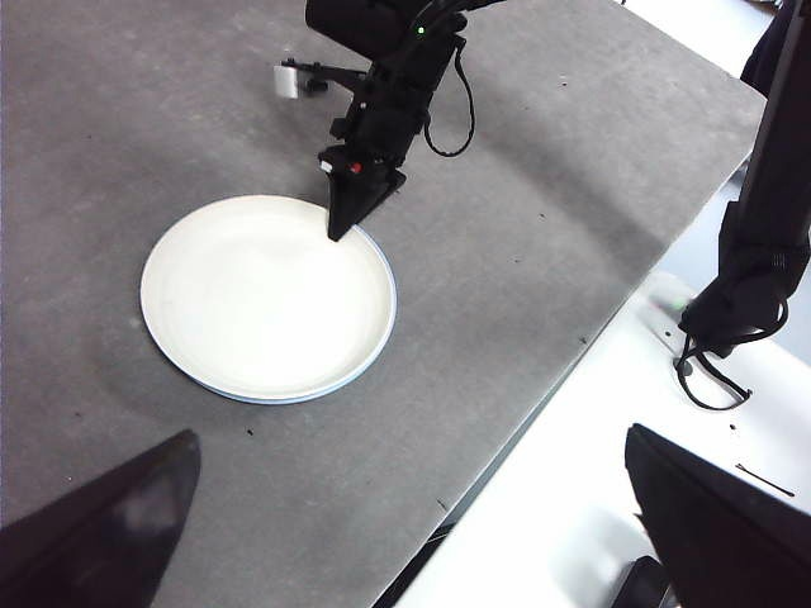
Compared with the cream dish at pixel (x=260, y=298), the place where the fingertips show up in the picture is lower.
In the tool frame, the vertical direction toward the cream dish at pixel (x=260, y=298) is down.
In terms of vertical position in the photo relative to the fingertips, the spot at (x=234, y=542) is further down.
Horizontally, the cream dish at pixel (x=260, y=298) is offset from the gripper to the left.
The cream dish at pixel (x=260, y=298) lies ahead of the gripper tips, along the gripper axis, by 15 inches.
